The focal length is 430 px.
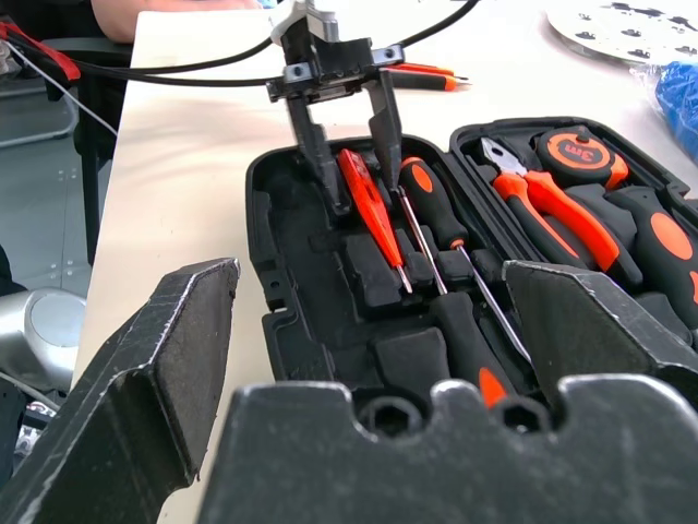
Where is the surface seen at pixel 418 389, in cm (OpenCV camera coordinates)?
(3.2, 5.8, 18.9)

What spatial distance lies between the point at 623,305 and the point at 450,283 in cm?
16.9

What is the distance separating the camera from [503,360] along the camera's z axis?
0.20 metres

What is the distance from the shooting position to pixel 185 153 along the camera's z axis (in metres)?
0.34

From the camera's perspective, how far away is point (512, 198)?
274 millimetres

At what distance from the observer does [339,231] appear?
27.1cm

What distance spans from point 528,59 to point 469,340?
42.8 cm

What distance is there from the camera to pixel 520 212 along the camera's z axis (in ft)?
0.87

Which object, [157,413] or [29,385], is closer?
[157,413]

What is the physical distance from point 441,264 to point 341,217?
0.07 meters

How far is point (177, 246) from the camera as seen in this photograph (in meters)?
0.27

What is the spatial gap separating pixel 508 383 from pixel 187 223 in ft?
0.71

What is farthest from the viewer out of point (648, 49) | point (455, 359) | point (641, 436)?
point (648, 49)

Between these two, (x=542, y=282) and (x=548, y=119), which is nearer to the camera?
(x=542, y=282)

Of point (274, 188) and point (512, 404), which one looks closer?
point (512, 404)

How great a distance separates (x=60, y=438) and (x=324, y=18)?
22.4 centimetres

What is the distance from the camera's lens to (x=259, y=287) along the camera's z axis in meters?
0.25

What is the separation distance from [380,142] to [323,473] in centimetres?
26.0

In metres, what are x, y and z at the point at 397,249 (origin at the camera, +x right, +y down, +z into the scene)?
(0.030, -0.005, 0.247)

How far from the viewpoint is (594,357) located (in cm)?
6.9

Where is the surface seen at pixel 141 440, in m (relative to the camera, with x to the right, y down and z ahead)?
(-0.029, 0.026, 0.060)

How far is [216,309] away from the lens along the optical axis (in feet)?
0.28

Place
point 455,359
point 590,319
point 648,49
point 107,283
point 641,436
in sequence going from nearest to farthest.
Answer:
point 641,436 < point 590,319 < point 455,359 < point 107,283 < point 648,49
